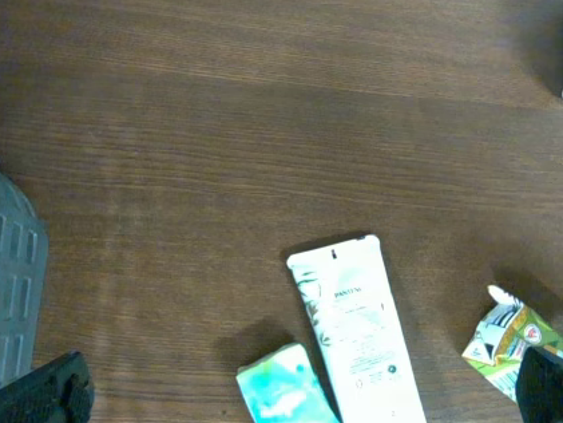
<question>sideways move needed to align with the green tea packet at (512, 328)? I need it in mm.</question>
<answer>Just about 158 mm right.</answer>
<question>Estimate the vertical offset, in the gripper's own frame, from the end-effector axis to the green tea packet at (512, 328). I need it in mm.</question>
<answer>It's 150 mm down in the gripper's frame.</answer>
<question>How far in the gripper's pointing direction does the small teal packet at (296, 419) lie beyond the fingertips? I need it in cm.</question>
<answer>13.9 cm from the fingertips.</answer>
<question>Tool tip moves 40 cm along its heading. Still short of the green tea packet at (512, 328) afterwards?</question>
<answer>no</answer>
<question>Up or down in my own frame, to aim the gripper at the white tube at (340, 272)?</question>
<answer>It's down in the gripper's frame.</answer>
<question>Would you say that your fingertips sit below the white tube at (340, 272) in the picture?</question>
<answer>Yes.</answer>
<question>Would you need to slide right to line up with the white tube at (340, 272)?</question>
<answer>yes</answer>
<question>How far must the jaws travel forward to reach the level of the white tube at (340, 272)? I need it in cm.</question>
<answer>Around 21.2 cm forward.</answer>
